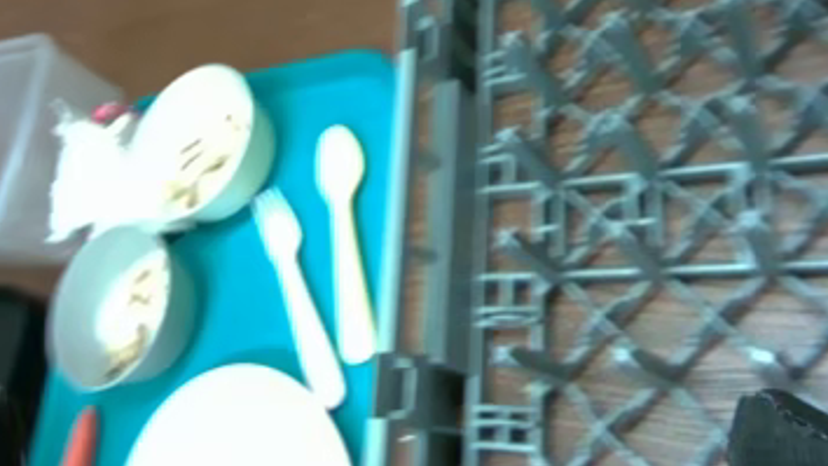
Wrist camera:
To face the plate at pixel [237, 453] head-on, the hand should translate 90 millimeters to the left and 310 millimeters down.
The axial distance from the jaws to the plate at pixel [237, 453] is 290 millimeters.
